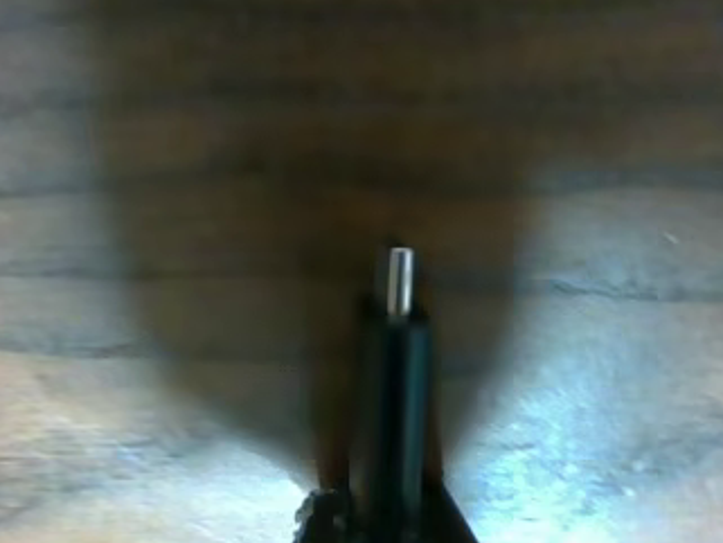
Q: How far is point column 566, row 282 from where the picture was taken?
A: 7.8 cm.
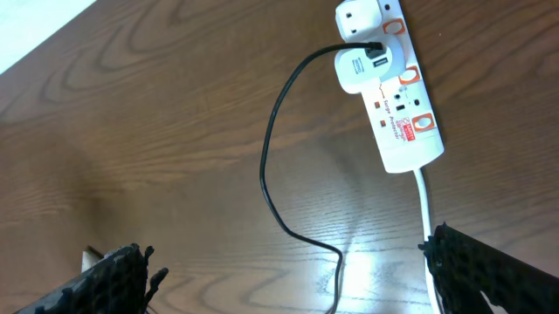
Q: How far is point column 360, row 202 from where the picture was taken?
A: 36.9 cm.
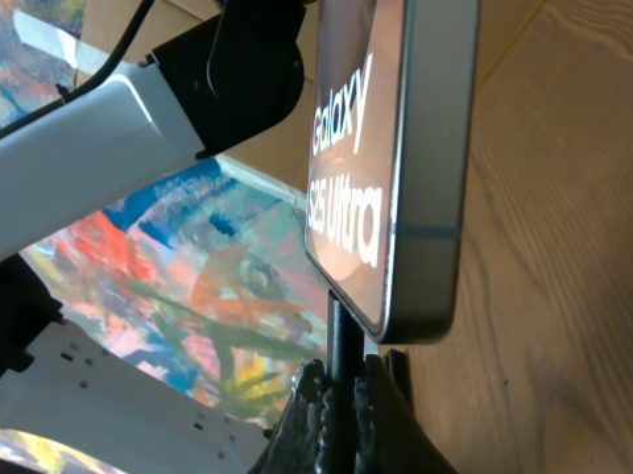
Q: How far is point column 518, row 440 from where the picture was taken?
A: 32.6 cm.
